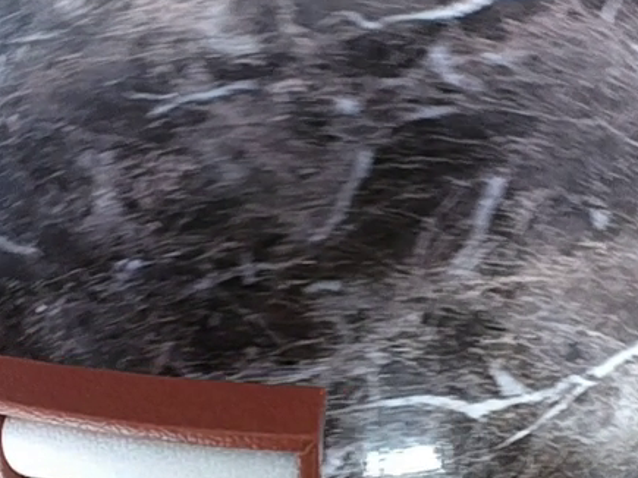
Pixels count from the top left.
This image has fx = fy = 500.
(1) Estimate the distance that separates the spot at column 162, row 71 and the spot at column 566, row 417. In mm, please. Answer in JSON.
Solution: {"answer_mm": 229}
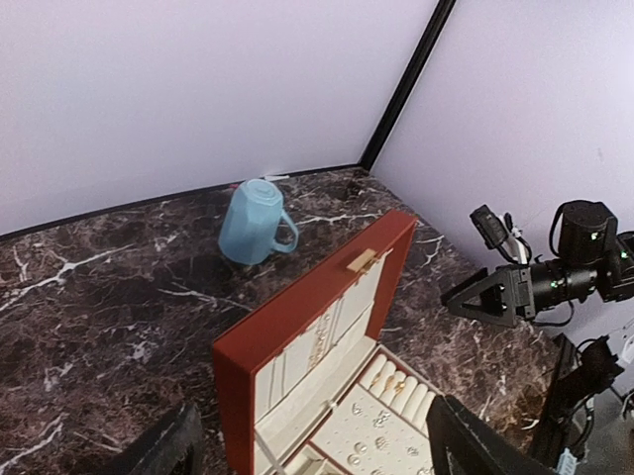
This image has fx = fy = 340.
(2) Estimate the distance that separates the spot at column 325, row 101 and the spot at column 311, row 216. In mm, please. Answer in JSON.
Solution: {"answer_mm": 257}
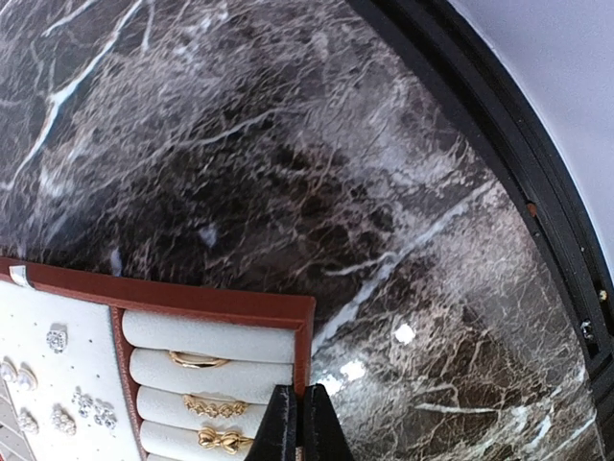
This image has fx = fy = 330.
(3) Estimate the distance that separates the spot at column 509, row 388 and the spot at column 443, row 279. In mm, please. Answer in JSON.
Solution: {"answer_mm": 70}
